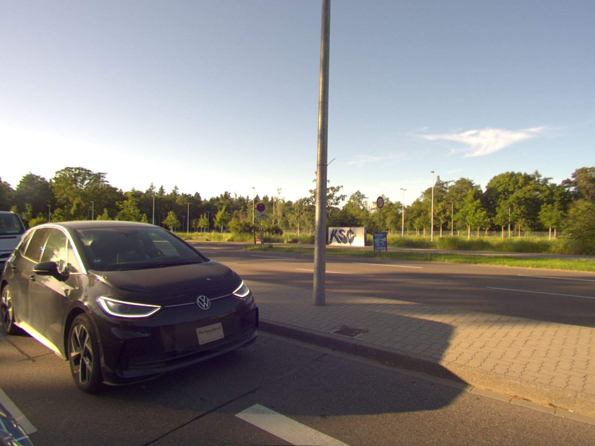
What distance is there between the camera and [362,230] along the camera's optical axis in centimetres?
2785

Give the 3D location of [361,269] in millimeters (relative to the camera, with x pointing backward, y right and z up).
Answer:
(-12695, 2157, -1540)

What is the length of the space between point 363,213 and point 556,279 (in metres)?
38.9

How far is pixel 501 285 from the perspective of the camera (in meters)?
9.28

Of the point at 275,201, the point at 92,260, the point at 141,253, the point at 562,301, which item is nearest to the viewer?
the point at 92,260

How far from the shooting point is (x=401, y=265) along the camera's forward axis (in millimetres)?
14678

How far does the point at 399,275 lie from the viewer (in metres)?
11.4

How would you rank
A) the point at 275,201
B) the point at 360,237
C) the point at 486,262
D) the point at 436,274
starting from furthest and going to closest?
the point at 275,201 → the point at 360,237 → the point at 486,262 → the point at 436,274

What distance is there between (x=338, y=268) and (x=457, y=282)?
4402 mm

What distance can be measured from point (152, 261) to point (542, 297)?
24.3 ft

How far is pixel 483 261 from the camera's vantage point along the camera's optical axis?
15806 mm

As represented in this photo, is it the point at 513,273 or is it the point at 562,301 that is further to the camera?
the point at 513,273

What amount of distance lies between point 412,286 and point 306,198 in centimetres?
2344

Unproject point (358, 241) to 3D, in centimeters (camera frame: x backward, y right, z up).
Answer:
(-2803, 455, -130)

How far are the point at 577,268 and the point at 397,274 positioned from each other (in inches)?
280

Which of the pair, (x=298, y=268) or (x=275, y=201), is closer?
(x=298, y=268)

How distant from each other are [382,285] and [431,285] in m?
1.21

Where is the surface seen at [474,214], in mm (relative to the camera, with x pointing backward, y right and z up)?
(-42486, 19899, 960)

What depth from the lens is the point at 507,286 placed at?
30.1 ft

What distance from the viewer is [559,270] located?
13673mm

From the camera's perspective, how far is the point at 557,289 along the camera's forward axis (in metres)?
8.73

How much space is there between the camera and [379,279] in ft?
33.3

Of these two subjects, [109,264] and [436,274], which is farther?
[436,274]
